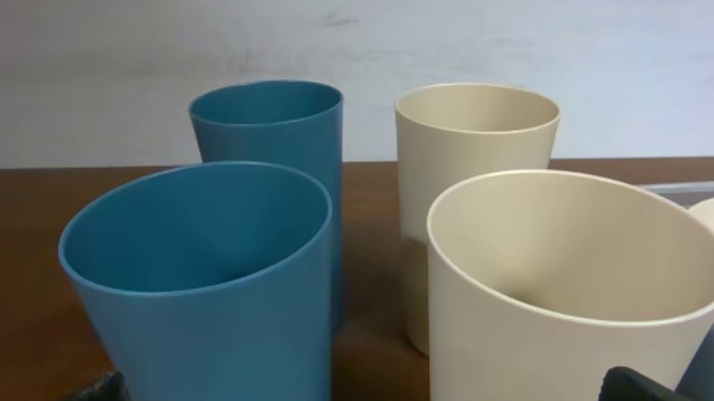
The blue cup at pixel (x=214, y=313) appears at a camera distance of 13.3 cm.
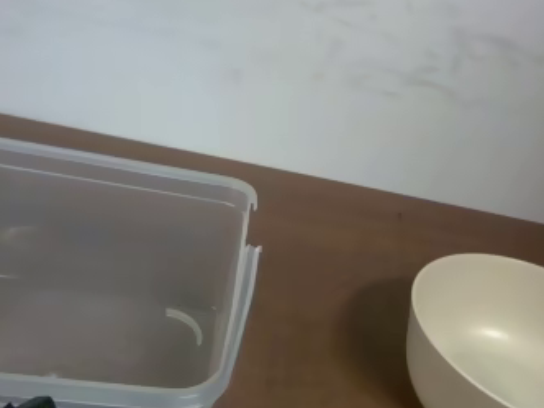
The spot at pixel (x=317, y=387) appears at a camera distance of 32.9 cm.
